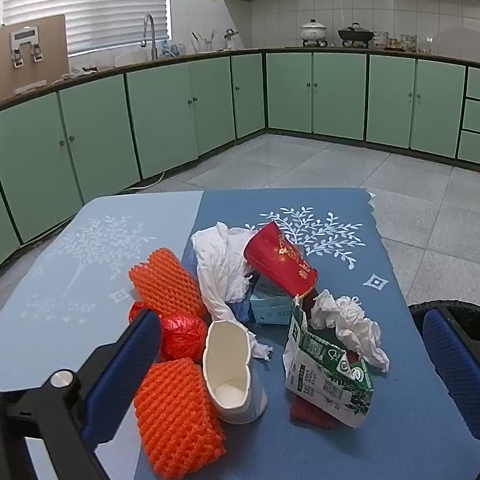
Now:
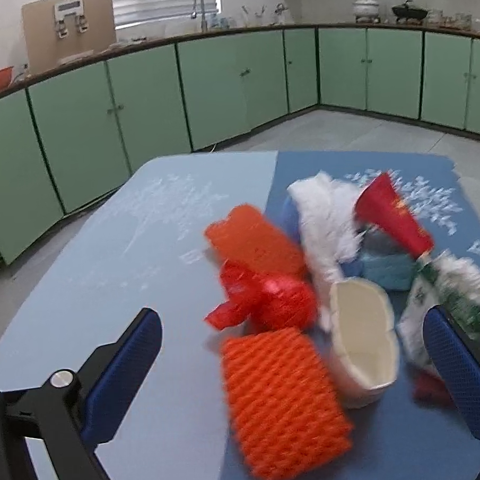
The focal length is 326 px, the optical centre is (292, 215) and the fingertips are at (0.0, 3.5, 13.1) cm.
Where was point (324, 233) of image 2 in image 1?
[216, 278]
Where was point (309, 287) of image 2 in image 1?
[204, 324]
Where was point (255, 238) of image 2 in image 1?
[168, 280]
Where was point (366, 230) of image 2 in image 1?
[254, 274]
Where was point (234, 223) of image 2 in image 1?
[152, 266]
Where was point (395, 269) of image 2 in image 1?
[280, 308]
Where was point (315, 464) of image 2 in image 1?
[195, 465]
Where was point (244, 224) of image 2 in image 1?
[160, 267]
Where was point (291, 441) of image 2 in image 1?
[176, 445]
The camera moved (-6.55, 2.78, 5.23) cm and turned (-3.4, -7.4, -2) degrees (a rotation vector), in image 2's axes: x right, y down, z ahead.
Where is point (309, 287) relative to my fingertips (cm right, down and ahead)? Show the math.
Same point in image 1: (204, 324)
Lens distortion: too large to triangulate
Depth by eye: about 26.6 cm
Right of the camera = (x - centre x) * depth / focal length = (309 - 292) * 26.6 / 326 = 1.4 cm
Down from the camera = (y - centre y) * depth / focal length = (287 - 215) * 26.6 / 326 = 5.9 cm
From the fingertips = (right, down, depth) - fingertips = (1.4, 5.9, 26.6) - (0.0, 3.5, 13.1) = (1.4, 2.4, 13.5) cm
Between the fingers? no
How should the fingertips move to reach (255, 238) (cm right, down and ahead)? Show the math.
Same point in image 1: (168, 280)
Lens distortion: too large to triangulate
Depth by eye: about 33.8 cm
Right of the camera = (x - centre x) * depth / focal length = (255 - 292) * 33.8 / 326 = -3.8 cm
Down from the camera = (y - centre y) * depth / focal length = (238 - 215) * 33.8 / 326 = 2.4 cm
From the fingertips = (right, down, depth) - fingertips = (-3.8, 2.4, 33.8) - (0.0, 3.5, 13.1) = (-3.8, -1.1, 20.7) cm
Between the fingers? no
